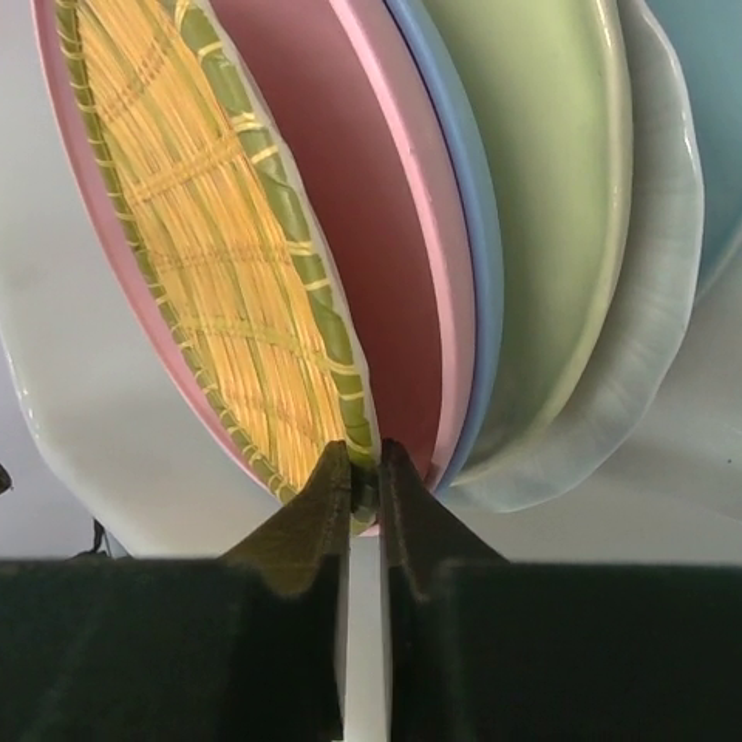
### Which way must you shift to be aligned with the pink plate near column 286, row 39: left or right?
Left

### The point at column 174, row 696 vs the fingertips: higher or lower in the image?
Lower

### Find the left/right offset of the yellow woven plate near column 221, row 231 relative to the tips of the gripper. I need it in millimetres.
45 mm left

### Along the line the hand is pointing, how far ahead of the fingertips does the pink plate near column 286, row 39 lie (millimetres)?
67 mm

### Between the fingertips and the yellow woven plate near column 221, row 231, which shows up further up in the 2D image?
The yellow woven plate near column 221, row 231

